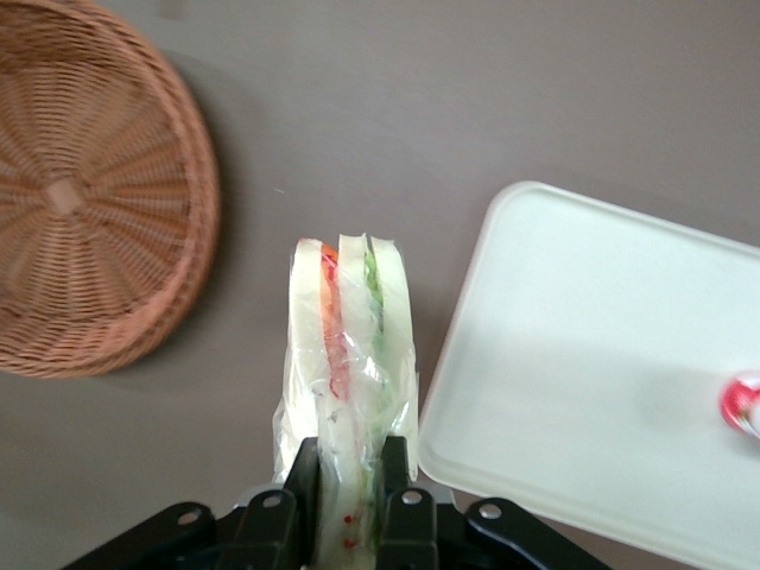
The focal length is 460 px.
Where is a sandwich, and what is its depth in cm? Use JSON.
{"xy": [348, 356], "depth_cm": 15.0}
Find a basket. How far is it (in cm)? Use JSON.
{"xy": [83, 202], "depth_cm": 38.7}
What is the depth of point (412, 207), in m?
0.379
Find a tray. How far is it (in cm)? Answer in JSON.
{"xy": [606, 380], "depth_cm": 38.1}
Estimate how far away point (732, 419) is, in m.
0.363
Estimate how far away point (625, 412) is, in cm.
38.4
